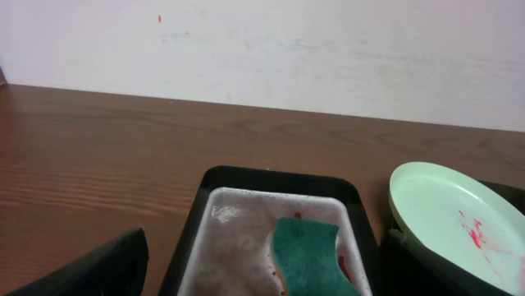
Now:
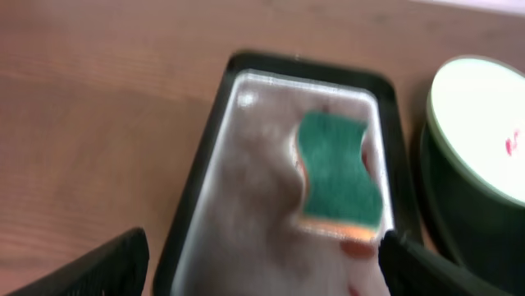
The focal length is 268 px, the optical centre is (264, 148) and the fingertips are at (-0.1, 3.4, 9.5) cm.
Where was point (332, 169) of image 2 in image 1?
[310, 276]
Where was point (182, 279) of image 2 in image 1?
out of view
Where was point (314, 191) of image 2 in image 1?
out of view
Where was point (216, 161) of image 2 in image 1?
[190, 278]
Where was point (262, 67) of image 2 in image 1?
[235, 181]
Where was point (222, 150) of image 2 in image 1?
[196, 266]
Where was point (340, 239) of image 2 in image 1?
out of view
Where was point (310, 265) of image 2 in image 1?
out of view
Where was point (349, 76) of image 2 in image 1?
[316, 184]
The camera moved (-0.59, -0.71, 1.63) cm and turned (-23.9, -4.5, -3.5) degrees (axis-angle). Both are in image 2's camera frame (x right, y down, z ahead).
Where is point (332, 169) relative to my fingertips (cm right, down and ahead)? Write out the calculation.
In image 1: (310, 276)
Lens distortion: small
Corrected for the turn = (310, 276) rotated by (23.9, 4.5, 3.5) degrees = (322, 159)
Shift in x = 322 - 332 = -10 px
Pixels from centre = 322 - 264 = 58 px
Depth = (focal length * move right - pixels from centre * move ahead) / shift = (268 * (-0.59) - 58 * 1.63) / (-10) = (-158.12 - 94.54) / (-10) = -252.66 / (-10) = 25.3 cm
Right of the camera = (x - centre x) * depth / focal length = (332 - 264) * 25.3 / 268 = 6.4 cm
Down from the camera = (y - centre y) * depth / focal length = (169 - 148) * 25.3 / 268 = 2.0 cm
Offset = (right, down, depth) - fingertips = (6.4, 2.0, 25.3) - (-0.1, 3.4, 9.5) = (6.5, -1.4, 15.8) cm
Between the fingers? no
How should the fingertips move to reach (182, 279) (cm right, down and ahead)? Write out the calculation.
In image 1: out of view, so can't triangulate
Depth: about 20.2 cm
Right of the camera = (x - centre x) * depth / focal length = (182 - 264) * 20.2 / 268 = -6.2 cm
Down from the camera = (y - centre y) * depth / focal length = (279 - 148) * 20.2 / 268 = 9.9 cm
Offset = (right, down, depth) - fingertips = (-6.2, 9.9, 20.2) - (-0.1, 3.4, 9.5) = (-6.1, 6.5, 10.7) cm
Between the fingers? no
